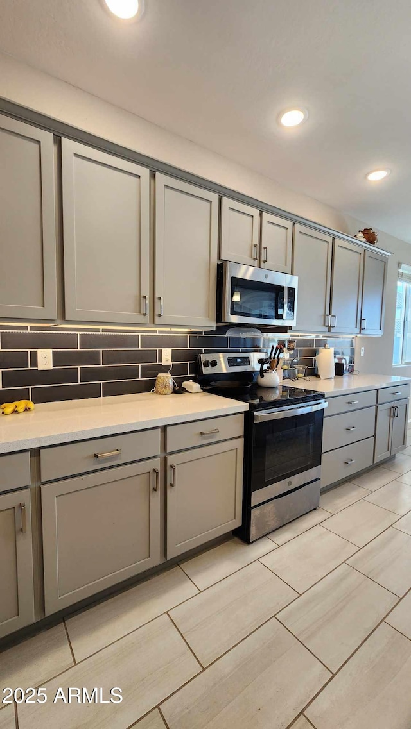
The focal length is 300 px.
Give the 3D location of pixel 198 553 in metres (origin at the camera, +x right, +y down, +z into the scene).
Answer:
(-0.05, 1.17, 1.86)

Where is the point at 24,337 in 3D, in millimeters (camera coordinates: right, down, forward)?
(-1021, -152, 1690)

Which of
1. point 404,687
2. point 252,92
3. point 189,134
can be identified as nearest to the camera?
point 404,687

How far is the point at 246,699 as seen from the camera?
44.3 inches

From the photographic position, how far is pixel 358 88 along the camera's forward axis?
1.63m

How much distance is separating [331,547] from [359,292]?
252cm

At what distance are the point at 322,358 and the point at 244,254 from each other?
1.49 metres

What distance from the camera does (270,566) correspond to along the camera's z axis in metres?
1.77

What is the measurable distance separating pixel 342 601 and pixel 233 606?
57 centimetres

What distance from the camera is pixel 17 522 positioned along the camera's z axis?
119cm

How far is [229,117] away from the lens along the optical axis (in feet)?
6.10

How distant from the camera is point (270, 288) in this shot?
2318 millimetres

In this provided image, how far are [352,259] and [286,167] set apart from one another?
1.24 m

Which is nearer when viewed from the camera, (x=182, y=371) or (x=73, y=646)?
(x=73, y=646)

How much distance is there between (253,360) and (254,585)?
1.60m

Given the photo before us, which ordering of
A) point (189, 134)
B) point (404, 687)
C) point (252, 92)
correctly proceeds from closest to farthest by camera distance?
point (404, 687) → point (252, 92) → point (189, 134)

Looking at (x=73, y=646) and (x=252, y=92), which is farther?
(x=252, y=92)

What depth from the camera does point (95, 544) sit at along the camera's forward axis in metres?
1.39

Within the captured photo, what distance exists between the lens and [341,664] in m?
1.25

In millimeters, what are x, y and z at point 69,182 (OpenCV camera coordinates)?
(-683, -912, 1503)

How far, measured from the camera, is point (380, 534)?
82.4 inches

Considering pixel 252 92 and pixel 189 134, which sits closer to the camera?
pixel 252 92

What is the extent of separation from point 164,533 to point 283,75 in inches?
97.5
